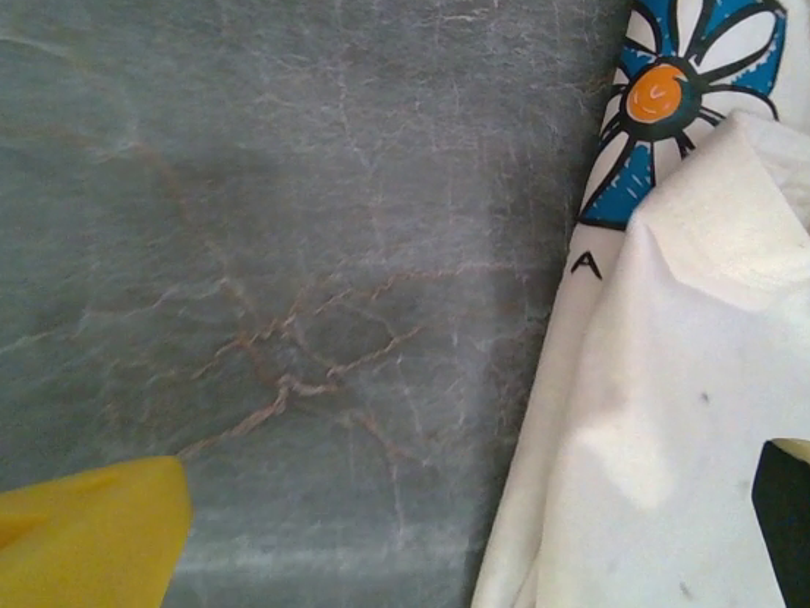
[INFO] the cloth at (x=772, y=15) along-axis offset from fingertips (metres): 0.10
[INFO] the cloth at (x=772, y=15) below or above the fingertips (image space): above
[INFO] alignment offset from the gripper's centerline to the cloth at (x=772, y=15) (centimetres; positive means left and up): [-8, 6]
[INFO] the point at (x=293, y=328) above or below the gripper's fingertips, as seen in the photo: above
